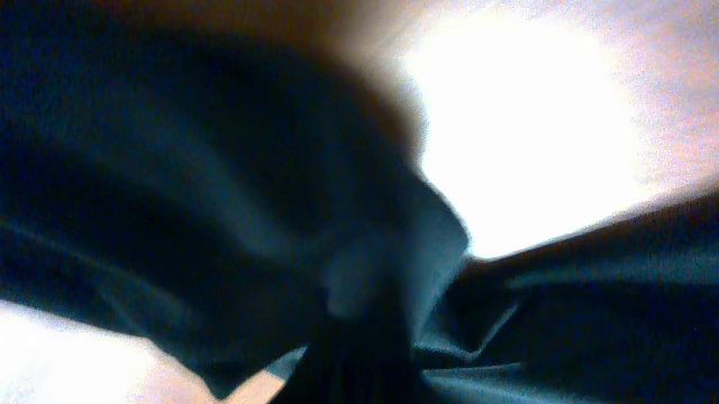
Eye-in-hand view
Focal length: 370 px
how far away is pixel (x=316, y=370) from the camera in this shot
0.063 m
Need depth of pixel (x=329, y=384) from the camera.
0.060 m
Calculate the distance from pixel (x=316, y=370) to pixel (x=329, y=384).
0.004 m
